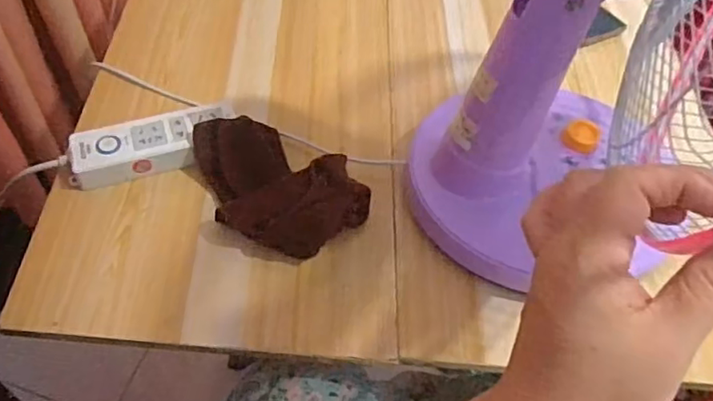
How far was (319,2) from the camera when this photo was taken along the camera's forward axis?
78.5 centimetres

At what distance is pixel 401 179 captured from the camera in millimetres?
615

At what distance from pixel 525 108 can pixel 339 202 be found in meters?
0.175

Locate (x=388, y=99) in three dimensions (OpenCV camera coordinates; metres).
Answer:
(0.033, -0.117, 0.692)

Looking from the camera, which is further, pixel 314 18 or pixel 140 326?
pixel 314 18

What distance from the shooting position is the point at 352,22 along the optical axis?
768 millimetres

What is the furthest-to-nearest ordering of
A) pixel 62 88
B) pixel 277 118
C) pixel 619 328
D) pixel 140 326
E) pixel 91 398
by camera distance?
pixel 62 88 → pixel 91 398 → pixel 277 118 → pixel 140 326 → pixel 619 328

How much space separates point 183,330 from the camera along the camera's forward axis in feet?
1.653

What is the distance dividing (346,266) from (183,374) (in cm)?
65.7

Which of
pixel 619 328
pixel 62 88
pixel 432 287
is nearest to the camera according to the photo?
pixel 619 328

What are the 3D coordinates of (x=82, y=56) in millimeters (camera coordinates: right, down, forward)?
(-518, -271, 1049)

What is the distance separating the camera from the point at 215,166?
0.574 metres

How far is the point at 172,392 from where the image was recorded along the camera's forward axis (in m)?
1.054

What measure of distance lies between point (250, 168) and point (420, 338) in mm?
226

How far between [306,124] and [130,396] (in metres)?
0.648

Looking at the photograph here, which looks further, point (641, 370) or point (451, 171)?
point (451, 171)

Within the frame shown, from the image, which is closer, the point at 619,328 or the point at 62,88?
the point at 619,328

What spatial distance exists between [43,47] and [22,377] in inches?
22.06

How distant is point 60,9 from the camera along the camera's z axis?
0.967 m

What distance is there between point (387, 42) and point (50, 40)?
63.6 centimetres

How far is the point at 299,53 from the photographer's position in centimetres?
72.7

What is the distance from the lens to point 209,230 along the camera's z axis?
557mm

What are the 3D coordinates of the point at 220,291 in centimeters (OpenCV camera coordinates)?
(-12.6, 8.3, 53.0)
